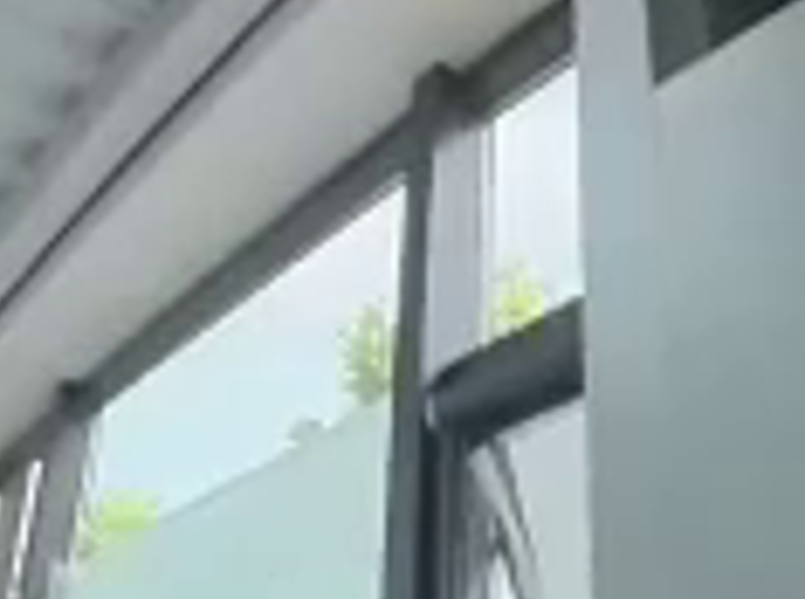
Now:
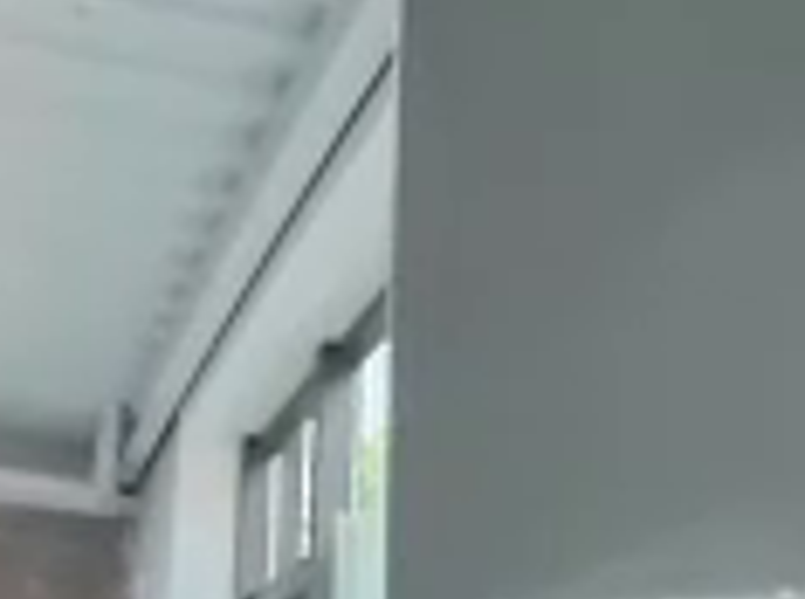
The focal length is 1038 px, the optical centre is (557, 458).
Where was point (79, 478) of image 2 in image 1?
out of view
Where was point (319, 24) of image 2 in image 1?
[119, 50]
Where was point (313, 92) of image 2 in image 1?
[99, 119]
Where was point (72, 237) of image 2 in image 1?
out of view
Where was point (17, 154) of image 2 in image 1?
out of view
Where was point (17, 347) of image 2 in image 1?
out of view
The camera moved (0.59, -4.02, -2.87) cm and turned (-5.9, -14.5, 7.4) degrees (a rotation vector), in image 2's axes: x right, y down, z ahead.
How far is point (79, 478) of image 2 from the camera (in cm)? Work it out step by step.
In image 1: out of view, so can't triangulate
Depth ≈ 432.7 cm
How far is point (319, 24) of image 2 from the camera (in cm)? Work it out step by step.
In image 1: (119, 50)
Lens distortion: too large to triangulate
Depth ≈ 228.4 cm
